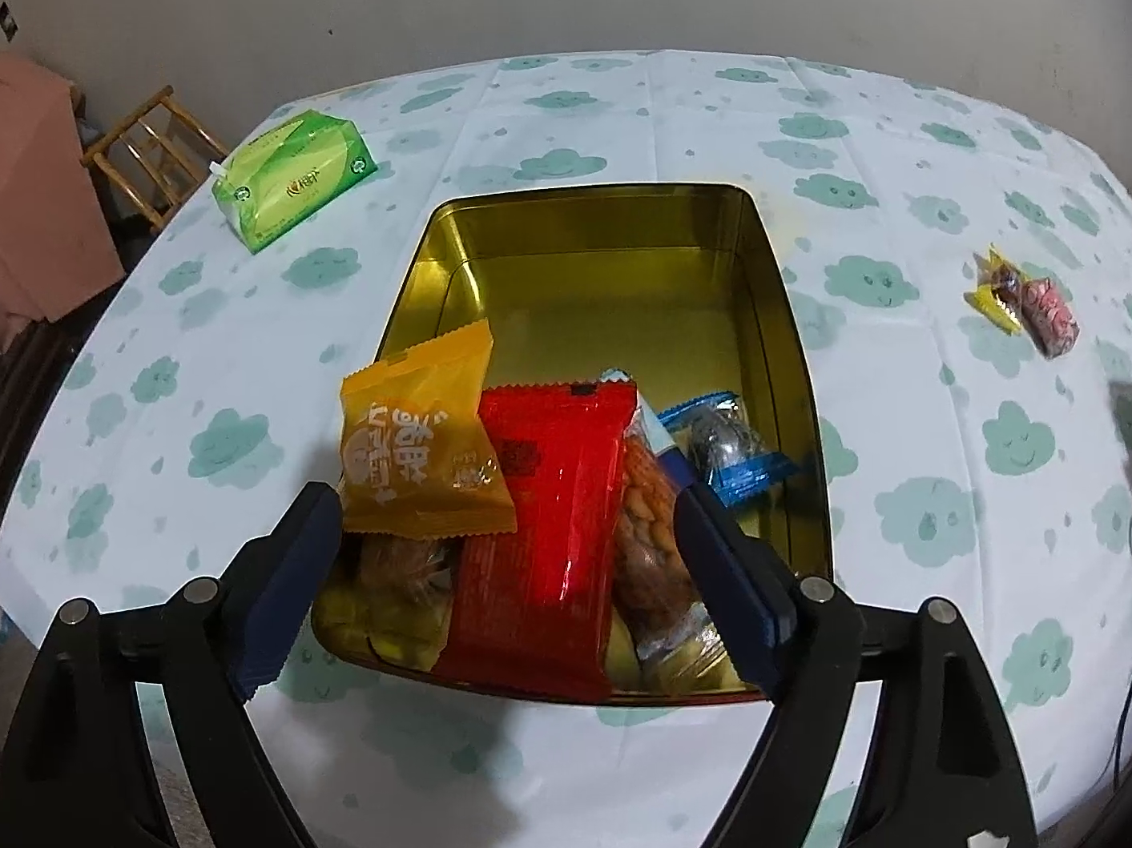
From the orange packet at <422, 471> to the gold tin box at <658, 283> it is 179 mm.
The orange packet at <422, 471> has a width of 49 mm.
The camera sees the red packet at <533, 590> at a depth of 148 mm.
